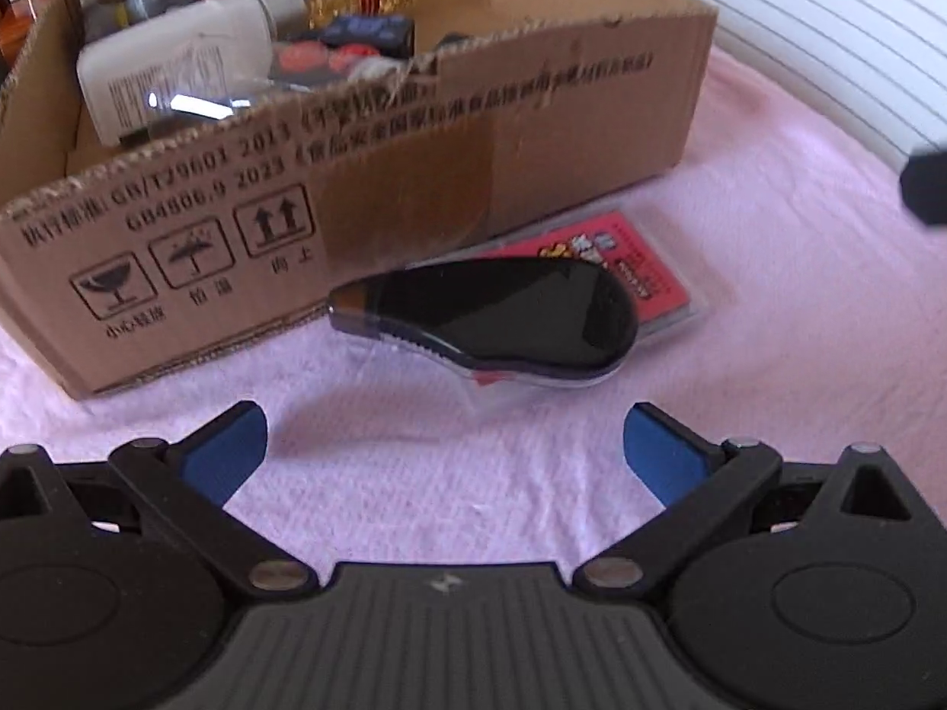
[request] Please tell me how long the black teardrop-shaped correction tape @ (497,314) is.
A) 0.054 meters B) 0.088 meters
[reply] B
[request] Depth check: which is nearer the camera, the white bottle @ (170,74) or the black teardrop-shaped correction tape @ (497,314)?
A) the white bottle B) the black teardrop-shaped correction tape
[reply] B
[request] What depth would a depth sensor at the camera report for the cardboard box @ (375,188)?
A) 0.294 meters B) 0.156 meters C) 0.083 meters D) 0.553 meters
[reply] B
